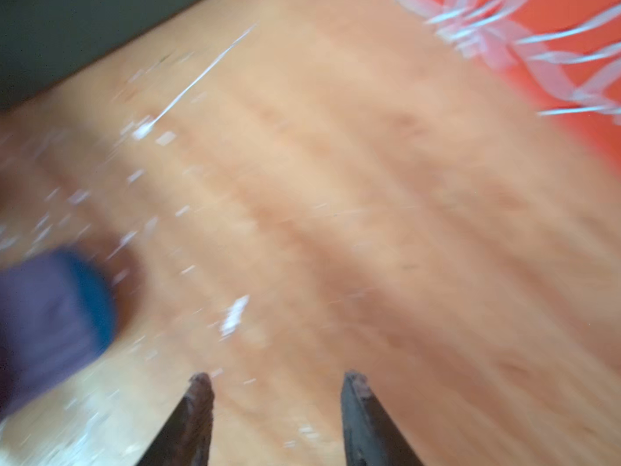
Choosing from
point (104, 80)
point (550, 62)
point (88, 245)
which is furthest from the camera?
point (550, 62)

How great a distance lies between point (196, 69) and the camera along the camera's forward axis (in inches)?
11.14

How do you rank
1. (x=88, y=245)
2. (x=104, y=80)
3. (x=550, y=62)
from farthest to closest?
(x=550, y=62) → (x=104, y=80) → (x=88, y=245)

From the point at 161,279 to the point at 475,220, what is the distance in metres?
0.30

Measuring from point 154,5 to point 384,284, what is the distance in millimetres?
328

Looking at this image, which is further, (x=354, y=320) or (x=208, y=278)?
(x=354, y=320)

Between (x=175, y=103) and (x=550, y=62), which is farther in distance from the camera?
(x=550, y=62)

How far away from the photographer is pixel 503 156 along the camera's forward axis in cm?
35.0

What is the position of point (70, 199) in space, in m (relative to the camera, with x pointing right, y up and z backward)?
(-0.195, 0.025, -0.218)

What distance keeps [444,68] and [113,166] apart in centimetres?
38.1

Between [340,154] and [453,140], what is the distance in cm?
13.5

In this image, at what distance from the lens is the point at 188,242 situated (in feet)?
0.77

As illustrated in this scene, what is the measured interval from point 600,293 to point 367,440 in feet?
1.21

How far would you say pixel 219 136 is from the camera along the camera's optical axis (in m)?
0.27

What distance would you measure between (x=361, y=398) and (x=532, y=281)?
0.983 ft

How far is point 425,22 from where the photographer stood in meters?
0.39

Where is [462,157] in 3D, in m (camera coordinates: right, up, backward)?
(0.161, 0.077, -0.335)

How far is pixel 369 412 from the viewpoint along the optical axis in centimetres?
7.8

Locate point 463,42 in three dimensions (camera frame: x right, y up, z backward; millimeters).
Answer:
(194, 230, -394)

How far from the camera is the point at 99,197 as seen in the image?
0.23 metres

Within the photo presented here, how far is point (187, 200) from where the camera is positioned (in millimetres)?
243

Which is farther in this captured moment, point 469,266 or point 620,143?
point 620,143

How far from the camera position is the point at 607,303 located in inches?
12.75
